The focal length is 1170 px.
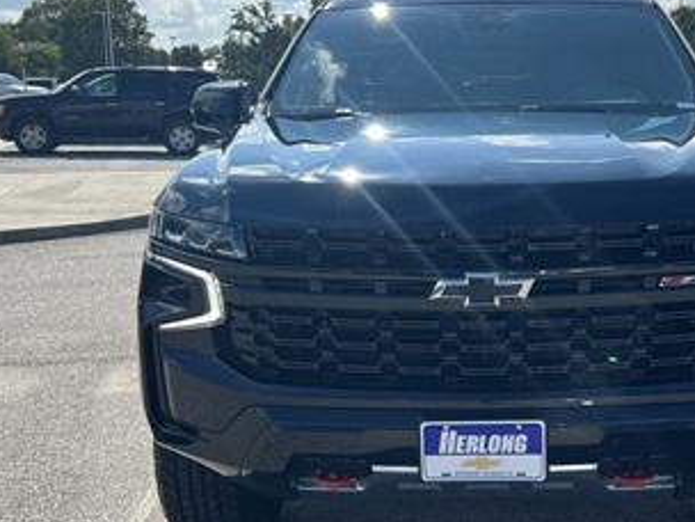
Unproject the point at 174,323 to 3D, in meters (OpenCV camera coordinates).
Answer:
(-0.46, 0.17, 3.24)

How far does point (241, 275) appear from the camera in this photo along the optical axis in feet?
10.3

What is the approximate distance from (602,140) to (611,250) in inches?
24.5

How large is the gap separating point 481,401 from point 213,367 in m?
0.73

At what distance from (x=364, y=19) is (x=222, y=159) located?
56.9 inches

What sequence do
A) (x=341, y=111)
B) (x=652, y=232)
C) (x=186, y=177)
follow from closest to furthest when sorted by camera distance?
(x=652, y=232)
(x=186, y=177)
(x=341, y=111)

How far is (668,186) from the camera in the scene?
10.0 ft

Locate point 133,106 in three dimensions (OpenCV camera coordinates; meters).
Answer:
(-4.16, -3.04, 23.54)

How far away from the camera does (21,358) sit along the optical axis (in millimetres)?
6695

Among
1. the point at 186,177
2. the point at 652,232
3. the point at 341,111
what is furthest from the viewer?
the point at 341,111

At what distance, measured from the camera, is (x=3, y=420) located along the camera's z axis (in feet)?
18.0

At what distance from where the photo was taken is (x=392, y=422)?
300 cm

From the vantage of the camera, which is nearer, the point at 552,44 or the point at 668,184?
the point at 668,184

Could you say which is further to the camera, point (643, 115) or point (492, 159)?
point (643, 115)

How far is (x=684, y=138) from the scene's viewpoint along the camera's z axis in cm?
356

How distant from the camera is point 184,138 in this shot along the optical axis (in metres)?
23.1

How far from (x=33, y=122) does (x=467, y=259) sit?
72.2 ft

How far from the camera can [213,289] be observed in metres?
3.18

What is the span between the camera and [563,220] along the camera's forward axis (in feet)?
9.79

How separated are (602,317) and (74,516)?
2.17m

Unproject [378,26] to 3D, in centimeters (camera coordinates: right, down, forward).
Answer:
(13, -96, 479)

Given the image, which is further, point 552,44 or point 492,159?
point 552,44

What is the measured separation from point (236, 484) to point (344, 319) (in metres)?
0.60
